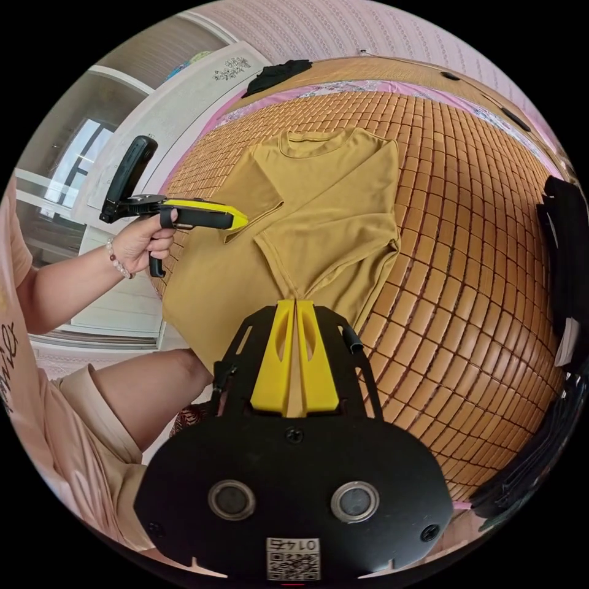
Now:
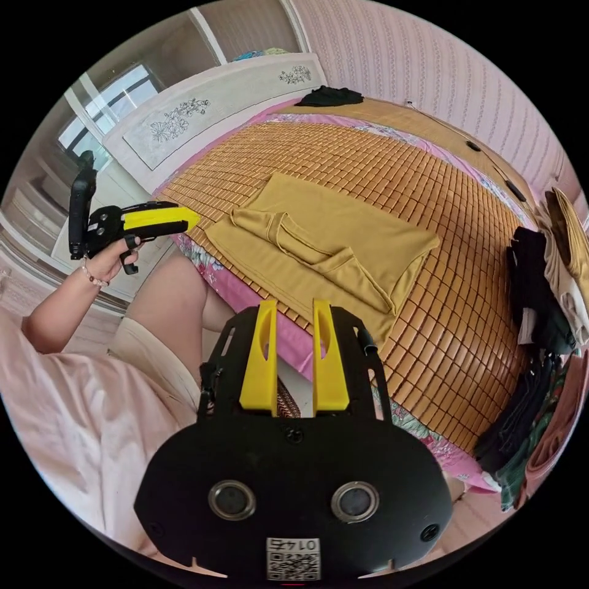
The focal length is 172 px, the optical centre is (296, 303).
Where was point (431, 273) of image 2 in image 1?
[417, 295]
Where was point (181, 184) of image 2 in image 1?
hidden
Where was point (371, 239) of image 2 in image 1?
[316, 258]
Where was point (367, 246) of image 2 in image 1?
[310, 272]
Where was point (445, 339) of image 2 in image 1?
[437, 399]
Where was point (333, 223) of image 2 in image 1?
[266, 246]
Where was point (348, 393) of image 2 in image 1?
on the gripper
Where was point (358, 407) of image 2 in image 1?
on the gripper
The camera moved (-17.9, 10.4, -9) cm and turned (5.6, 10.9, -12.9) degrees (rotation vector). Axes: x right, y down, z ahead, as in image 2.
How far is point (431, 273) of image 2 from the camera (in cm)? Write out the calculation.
Match in image 1: (417, 295)
Lens distortion: too large to triangulate
Depth by eye ≈ 30.3 cm
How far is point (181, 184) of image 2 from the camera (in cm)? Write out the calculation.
Match in image 1: hidden, so can't triangulate
Depth by eye ≈ 65.9 cm
